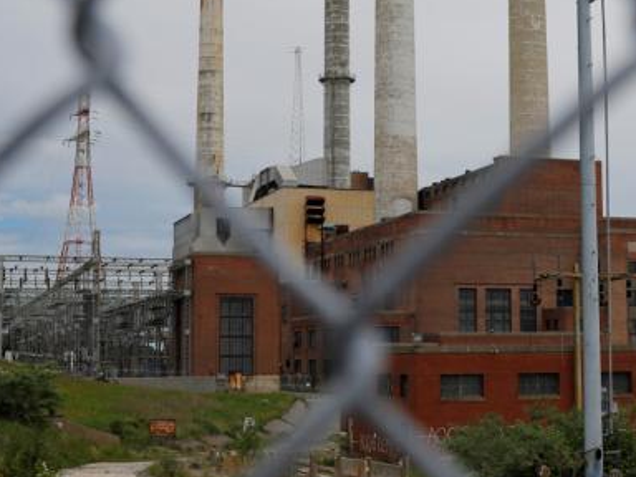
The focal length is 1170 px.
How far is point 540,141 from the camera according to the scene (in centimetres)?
120

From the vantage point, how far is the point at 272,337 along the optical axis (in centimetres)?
5239

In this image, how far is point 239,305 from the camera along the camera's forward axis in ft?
178

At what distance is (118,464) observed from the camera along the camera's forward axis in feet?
90.3

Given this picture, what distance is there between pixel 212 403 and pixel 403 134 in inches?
577

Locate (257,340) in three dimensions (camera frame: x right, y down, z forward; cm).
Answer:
(-273, 464, 5386)

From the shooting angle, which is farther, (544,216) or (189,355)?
(189,355)

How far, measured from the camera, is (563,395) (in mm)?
34360

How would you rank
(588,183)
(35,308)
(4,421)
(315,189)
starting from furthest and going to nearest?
(315,189)
(35,308)
(4,421)
(588,183)

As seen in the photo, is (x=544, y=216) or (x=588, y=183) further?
(x=544, y=216)

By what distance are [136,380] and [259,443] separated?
26599 mm

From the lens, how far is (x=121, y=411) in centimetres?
3658

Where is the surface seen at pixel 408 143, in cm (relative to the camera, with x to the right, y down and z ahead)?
(385, -406, 4994)

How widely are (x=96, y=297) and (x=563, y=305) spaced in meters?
17.1

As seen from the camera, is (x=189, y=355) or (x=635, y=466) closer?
(x=635, y=466)

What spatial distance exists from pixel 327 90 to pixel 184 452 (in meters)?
33.8

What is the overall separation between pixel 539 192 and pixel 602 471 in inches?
965

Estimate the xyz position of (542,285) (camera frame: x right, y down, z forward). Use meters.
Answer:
(8.13, 1.71, 42.09)

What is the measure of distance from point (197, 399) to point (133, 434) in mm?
10593

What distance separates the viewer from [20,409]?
28.5 m

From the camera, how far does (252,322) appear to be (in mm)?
53944

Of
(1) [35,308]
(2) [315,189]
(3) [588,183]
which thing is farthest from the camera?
(2) [315,189]

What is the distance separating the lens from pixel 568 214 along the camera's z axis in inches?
1527
